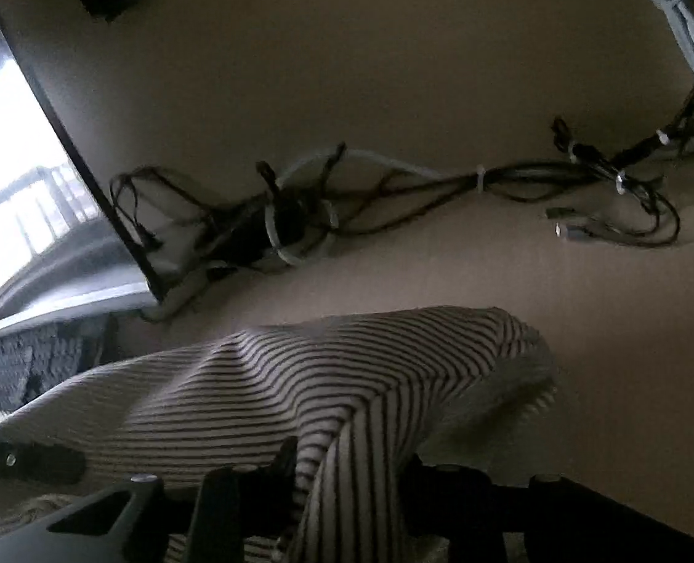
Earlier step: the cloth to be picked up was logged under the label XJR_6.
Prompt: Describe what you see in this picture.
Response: A black gripper is at a striped cloth on a brown desk, with bundled cables behind it and a screen and dark keyboard at the left.

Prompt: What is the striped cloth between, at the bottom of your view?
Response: The black gripper fingers

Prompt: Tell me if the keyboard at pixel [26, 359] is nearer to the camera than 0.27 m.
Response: no

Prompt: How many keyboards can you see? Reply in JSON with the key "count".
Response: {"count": 1}

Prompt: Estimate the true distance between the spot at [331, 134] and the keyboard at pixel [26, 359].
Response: About 0.455 m.

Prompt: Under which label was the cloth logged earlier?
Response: XJR_6

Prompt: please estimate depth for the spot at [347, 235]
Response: It's about 0.408 m away.

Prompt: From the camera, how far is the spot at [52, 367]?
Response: Its depth is about 0.428 m.

